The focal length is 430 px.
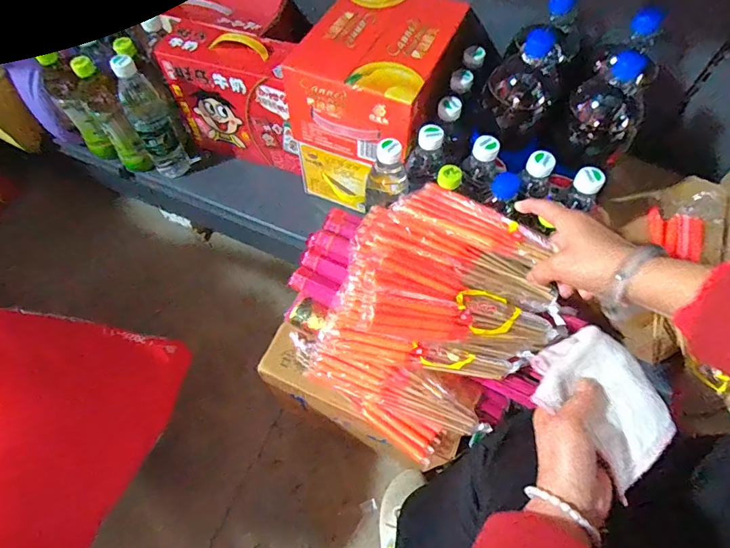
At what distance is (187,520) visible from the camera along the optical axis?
807 millimetres

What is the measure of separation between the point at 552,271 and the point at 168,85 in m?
0.756

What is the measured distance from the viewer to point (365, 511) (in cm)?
79.2

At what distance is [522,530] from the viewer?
12.96 inches

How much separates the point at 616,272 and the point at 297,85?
489 mm

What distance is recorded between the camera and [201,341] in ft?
3.278

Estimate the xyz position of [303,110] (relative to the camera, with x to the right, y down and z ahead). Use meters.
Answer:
(-0.093, -0.247, 0.652)

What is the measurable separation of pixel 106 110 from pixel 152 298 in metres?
0.487

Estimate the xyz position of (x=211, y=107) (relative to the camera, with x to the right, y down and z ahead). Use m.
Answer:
(-0.283, -0.308, 0.798)

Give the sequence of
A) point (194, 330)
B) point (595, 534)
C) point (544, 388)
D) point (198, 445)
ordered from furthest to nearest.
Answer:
point (194, 330) > point (198, 445) > point (544, 388) > point (595, 534)

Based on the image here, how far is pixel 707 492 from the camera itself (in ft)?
1.420

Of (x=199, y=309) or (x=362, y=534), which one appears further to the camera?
(x=199, y=309)

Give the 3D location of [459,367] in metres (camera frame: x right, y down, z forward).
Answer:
(0.120, 0.118, 0.544)

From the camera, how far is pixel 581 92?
0.554 metres

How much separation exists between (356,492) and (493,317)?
48.7 cm

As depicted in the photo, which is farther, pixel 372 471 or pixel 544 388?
pixel 372 471

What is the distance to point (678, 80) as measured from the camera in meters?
0.626

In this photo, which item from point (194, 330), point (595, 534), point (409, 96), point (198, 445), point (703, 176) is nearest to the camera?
point (595, 534)

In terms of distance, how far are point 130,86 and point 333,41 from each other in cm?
36.5

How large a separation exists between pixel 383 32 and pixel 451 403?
54.3 cm

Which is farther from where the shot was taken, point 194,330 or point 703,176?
point 194,330

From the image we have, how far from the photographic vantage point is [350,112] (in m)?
0.617

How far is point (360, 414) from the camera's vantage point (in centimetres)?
59.4
